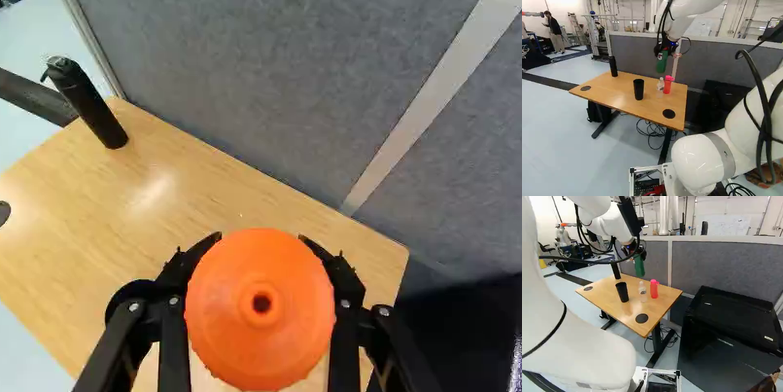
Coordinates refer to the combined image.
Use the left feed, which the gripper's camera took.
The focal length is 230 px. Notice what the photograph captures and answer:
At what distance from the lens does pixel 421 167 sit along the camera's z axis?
0.43 metres

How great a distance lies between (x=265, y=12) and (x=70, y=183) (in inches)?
25.69

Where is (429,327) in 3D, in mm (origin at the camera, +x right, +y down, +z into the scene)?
(488, 385, 664)

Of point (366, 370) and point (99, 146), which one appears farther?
point (99, 146)

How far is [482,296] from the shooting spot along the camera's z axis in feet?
1.73

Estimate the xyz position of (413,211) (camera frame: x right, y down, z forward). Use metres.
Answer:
(0.340, 0.035, 0.521)

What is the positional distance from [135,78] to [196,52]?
0.32m

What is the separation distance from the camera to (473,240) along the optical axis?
1.606ft

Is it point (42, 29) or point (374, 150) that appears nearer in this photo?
point (374, 150)

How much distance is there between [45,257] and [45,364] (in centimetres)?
79.9

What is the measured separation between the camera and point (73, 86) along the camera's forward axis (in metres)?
0.53

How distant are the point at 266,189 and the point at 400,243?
389 mm

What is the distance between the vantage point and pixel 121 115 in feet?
2.57

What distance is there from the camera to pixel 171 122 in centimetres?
79.7

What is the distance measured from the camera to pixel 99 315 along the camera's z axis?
47.9cm

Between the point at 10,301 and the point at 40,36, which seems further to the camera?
the point at 40,36

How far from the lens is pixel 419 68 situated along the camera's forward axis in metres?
0.32
